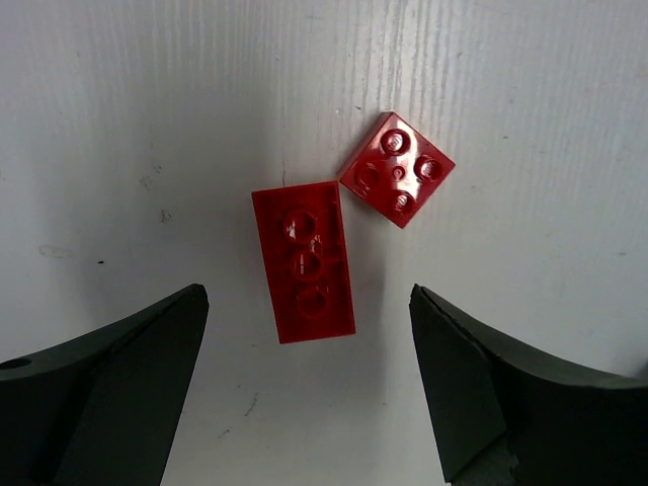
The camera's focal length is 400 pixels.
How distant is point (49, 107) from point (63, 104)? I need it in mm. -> 6 millimeters.
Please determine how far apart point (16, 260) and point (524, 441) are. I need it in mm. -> 201 millimeters.
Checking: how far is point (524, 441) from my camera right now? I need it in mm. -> 66 millimeters.
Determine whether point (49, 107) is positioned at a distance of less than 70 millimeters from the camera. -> No.
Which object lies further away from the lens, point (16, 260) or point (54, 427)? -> Point (16, 260).
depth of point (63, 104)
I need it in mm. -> 153 millimeters.
